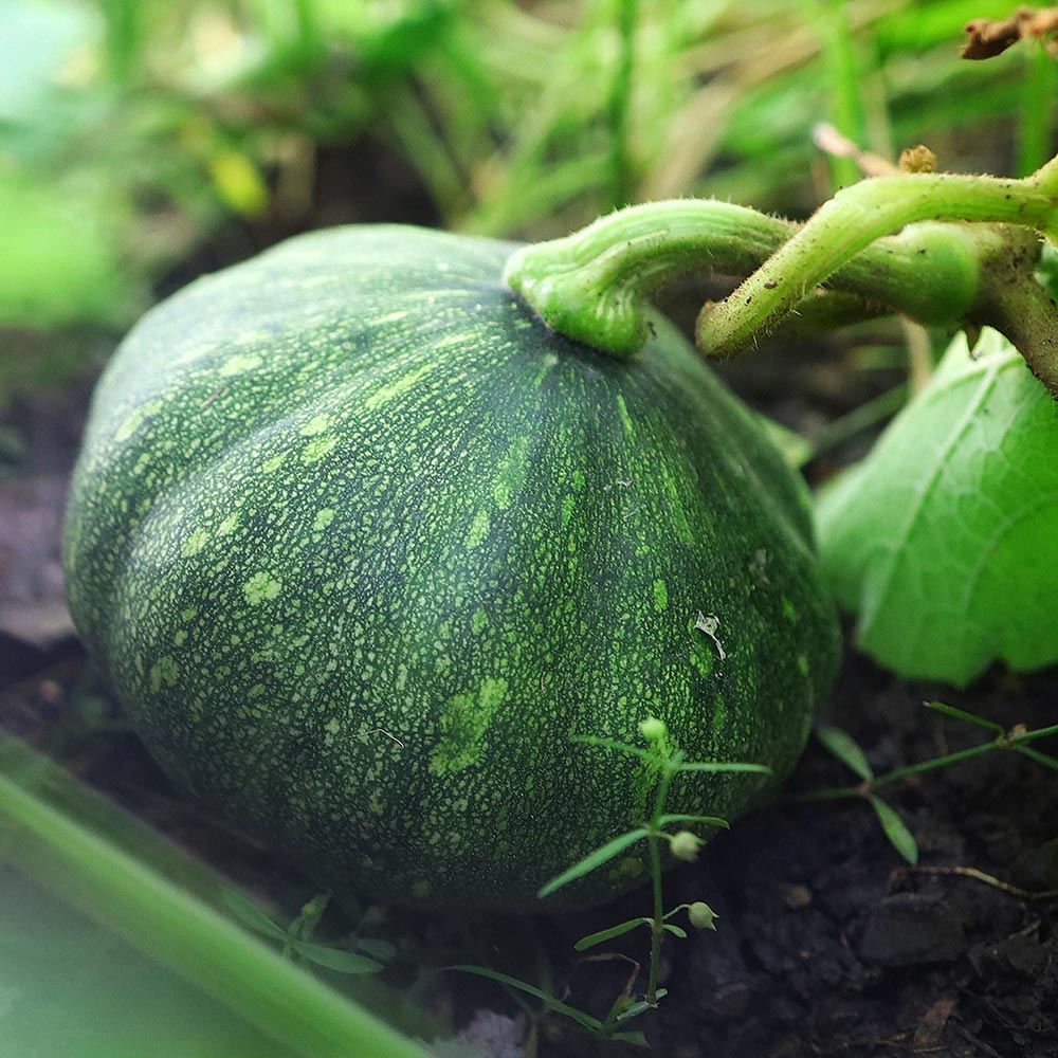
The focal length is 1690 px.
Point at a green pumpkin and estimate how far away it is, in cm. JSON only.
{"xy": [436, 570], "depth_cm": 33.9}
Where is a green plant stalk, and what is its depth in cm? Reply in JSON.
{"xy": [723, 243], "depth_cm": 36.0}
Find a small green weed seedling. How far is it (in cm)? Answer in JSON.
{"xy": [656, 846], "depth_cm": 32.8}
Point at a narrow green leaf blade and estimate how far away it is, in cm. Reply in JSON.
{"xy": [534, 992], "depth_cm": 34.8}
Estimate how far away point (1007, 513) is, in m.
0.400
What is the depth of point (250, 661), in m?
0.344
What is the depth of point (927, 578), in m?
0.425
